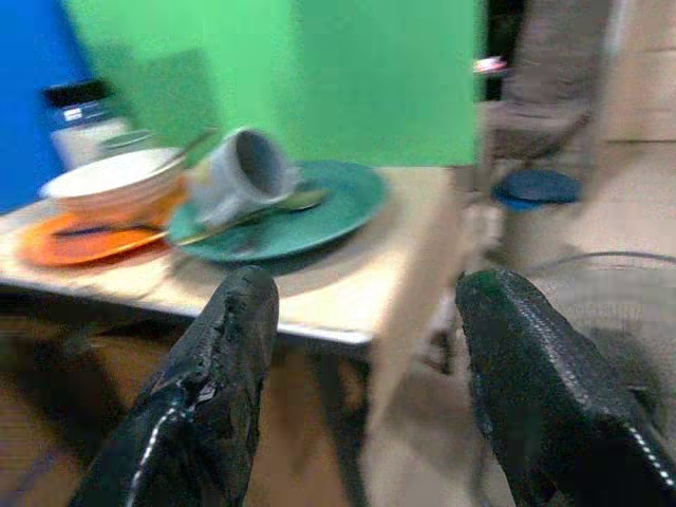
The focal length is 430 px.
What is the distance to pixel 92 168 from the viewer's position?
1.777ft

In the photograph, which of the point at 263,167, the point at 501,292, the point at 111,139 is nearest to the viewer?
the point at 501,292

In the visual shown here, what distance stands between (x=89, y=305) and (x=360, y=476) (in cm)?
32.8

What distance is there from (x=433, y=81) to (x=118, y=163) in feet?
1.357

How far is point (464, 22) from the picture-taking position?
458 mm

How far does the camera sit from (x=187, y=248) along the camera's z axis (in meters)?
0.371

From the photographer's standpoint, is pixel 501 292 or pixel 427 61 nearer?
pixel 501 292

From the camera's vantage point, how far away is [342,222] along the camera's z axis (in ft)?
1.369

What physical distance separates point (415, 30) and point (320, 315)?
358mm

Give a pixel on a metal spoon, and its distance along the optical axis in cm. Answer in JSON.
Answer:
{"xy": [305, 199], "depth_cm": 47.6}

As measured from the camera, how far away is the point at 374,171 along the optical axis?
462mm

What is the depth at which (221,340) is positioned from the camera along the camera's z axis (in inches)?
2.77

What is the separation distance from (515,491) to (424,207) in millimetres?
388

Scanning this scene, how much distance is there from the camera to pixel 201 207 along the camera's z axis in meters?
0.421

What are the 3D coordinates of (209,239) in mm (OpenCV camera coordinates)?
(-121, -10, 399)

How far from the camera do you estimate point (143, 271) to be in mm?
404

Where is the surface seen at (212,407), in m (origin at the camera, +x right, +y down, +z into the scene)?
(-0.019, 0.023, 0.062)

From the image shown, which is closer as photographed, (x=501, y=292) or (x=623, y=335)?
(x=501, y=292)
